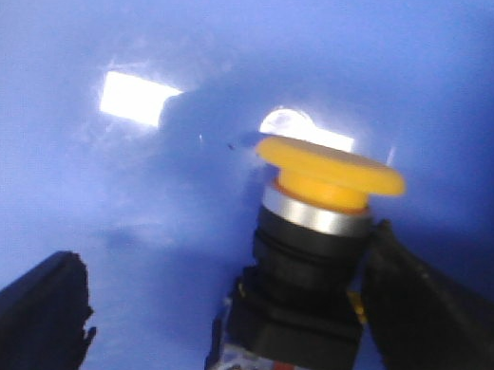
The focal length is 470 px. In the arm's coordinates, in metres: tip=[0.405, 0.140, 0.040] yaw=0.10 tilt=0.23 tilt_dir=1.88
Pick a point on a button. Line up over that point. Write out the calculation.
Button: pixel (306, 278)
Where the gripper would land: (225, 294)
Error right in the picture: about 0.019 m
Error up in the picture: about 0.009 m
Picture right, in the arm's axes = (cos(yaw), sin(yaw)) = (cos(0.10), sin(0.10)) = (0.995, 0.100)
Picture up, in the arm's axes = (-sin(yaw), cos(yaw)) = (-0.100, 0.995)
Move = error right * picture right + error up * picture up = 0.019 * (0.995, 0.100) + 0.009 * (-0.100, 0.995) = (0.018, 0.011) m
Target = tip + move = (0.405, 0.140) + (0.018, 0.011) = (0.423, 0.151) m
Distance to move = sqrt(0.018^2 + 0.011^2) = 0.021 m
Lined up before moving (within 0.02 m)? 0.021 >= 0.02, so no
